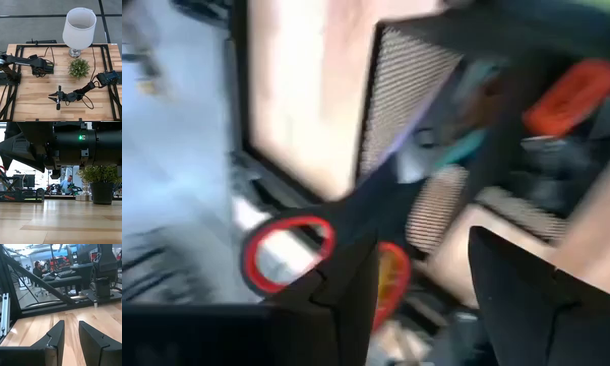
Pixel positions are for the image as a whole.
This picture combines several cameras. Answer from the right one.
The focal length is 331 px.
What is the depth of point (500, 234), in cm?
25.3
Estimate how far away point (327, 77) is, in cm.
28.4
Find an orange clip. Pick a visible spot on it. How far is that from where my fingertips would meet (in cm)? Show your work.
Where the fingertips would meet: at (427, 243), depth ≈ 11.0 cm
Orange clip: at (572, 86), depth ≈ 16.9 cm
Ahead = object depth − fingertip depth = 16.9 − 11.0 = 5.9 cm
Right of the fingertips ≈ 8.1 cm
Down from the fingertips ≈ -7.1 cm
Total distance = √(ahead² + right² + down²) = √(5.9² + 8.1² + (-7.1)²) = 12.3 cm
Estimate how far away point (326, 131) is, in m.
0.315
